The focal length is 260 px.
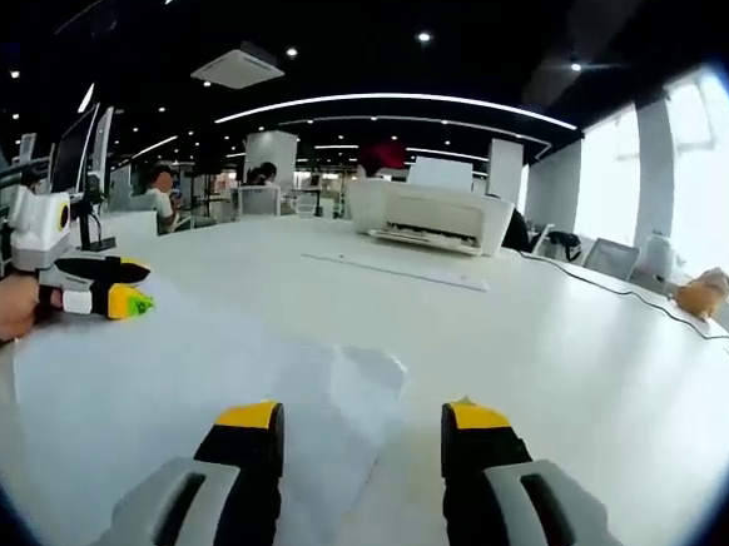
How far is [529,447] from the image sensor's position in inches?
3.68

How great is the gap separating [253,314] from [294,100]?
15.284 ft

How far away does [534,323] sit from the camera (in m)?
0.246

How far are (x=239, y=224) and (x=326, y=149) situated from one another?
5.324m

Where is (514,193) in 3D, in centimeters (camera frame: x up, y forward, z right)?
(171.7, 475.7, 315.0)

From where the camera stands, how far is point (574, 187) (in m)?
3.219

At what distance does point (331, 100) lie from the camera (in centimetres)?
398.5

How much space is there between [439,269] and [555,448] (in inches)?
13.56

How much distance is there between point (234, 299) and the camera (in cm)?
23.5

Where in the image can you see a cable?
[619, 292]

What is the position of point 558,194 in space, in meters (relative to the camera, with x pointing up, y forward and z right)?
(1.526, 3.823, 3.624)

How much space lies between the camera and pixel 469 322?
23.9cm

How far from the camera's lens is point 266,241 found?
530mm

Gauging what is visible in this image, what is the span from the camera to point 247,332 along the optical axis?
182mm

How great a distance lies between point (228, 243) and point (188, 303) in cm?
31.0

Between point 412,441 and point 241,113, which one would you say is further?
point 241,113

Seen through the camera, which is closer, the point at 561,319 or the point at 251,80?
the point at 561,319

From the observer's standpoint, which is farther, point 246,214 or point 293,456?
point 246,214

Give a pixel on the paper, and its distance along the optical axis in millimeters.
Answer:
[233,398], 116 millimeters
